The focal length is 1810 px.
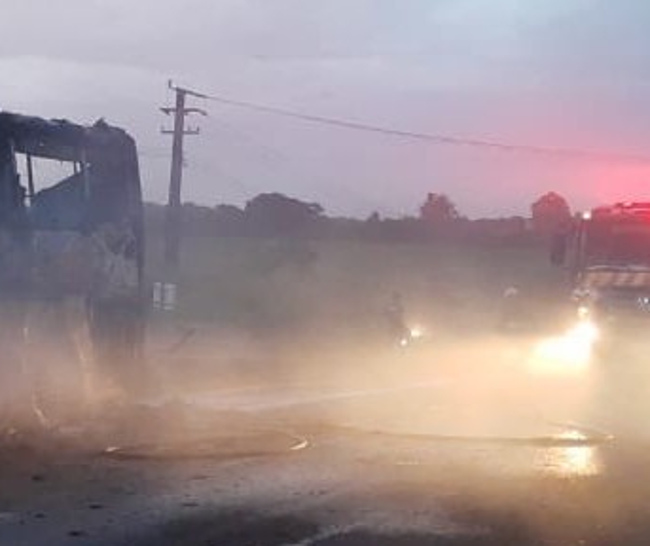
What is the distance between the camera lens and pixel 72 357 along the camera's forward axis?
19159 millimetres

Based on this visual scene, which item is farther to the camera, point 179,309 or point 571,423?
point 179,309

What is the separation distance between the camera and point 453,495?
1475 cm

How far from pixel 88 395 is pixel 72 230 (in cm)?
178

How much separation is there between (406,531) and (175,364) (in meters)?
19.9

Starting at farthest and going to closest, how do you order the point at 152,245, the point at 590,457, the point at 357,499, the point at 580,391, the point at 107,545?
1. the point at 152,245
2. the point at 580,391
3. the point at 590,457
4. the point at 357,499
5. the point at 107,545

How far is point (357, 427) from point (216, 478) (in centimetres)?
500

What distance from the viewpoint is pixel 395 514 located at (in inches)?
536

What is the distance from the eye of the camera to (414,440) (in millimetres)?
19080

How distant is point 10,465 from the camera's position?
16489 mm

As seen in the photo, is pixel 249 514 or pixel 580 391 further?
pixel 580 391

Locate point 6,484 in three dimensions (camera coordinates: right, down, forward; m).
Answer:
(-2.59, 1.73, 15.11)

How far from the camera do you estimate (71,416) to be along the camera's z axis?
1909 centimetres

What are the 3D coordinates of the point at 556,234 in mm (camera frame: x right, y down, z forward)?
(3783, -637, 29453)

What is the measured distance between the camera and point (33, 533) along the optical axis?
490 inches

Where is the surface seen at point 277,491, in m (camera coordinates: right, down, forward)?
(-0.38, 1.78, 14.80)

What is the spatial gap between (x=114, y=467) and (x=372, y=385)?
1190cm

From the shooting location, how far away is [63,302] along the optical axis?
61.7 ft

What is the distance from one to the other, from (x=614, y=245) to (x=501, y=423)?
8261 millimetres

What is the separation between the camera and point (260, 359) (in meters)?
36.7

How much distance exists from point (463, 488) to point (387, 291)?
49.5 metres

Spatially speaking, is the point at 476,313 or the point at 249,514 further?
the point at 476,313

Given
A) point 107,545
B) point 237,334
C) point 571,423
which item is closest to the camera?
point 107,545
